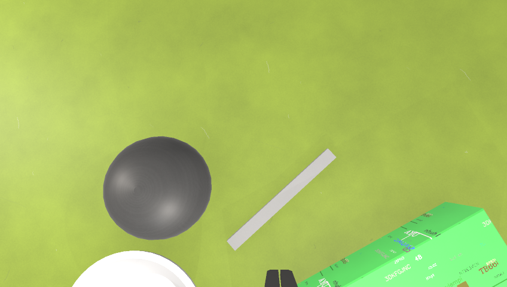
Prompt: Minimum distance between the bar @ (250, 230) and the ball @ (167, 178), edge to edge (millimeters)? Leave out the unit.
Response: 32

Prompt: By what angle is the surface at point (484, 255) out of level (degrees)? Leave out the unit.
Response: 0

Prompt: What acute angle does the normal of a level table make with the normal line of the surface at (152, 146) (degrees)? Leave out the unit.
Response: 50

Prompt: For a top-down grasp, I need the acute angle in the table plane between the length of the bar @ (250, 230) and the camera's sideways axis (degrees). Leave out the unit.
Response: 42

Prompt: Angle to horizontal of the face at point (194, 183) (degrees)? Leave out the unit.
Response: 56

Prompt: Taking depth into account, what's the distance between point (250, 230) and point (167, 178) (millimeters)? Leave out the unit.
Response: 83

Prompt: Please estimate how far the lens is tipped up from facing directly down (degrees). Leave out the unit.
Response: 6

